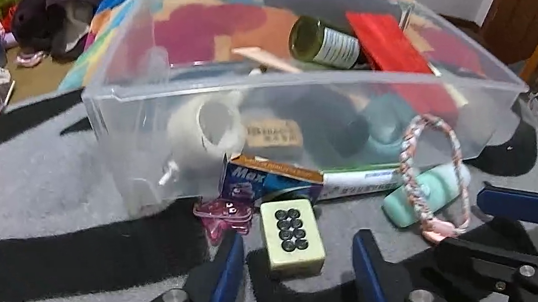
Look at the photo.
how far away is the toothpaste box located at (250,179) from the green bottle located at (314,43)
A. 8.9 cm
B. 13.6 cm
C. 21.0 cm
B. 13.6 cm

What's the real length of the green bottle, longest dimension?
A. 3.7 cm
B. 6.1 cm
B. 6.1 cm

